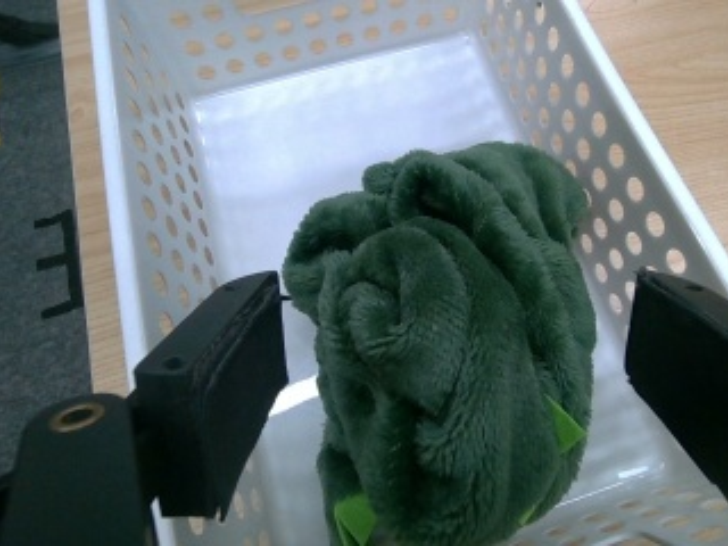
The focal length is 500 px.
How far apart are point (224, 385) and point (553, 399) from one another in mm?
93

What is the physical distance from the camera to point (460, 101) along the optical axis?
9.79 inches

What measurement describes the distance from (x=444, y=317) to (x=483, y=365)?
0.045 ft

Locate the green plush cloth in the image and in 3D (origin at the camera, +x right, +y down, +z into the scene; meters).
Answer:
(451, 342), at (0.020, 0.016, 0.109)

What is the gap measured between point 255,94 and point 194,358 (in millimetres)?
218

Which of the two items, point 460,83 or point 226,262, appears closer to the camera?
point 226,262

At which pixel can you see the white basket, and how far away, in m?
[151,228], 0.169 m

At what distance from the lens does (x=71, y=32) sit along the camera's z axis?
0.288m

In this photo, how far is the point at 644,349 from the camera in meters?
0.091

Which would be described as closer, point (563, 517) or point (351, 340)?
point (351, 340)

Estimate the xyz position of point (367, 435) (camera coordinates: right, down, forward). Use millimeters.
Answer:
(1, 41, 124)

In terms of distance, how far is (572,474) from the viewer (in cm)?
13.8

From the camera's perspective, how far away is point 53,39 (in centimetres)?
108.2

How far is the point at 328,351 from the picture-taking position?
0.435 ft

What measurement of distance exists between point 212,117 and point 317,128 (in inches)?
2.12

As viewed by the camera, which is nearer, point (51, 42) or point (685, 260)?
point (685, 260)

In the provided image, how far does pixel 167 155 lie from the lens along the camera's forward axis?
0.204 meters

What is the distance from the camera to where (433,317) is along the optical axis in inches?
4.39

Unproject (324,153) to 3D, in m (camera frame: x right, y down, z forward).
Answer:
(-0.019, -0.059, 0.245)
